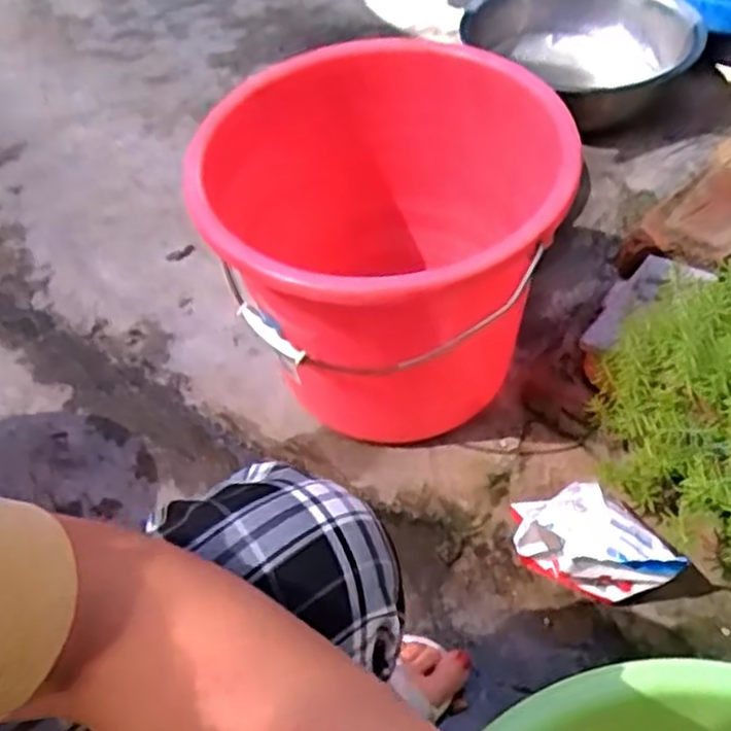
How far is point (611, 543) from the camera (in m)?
0.698
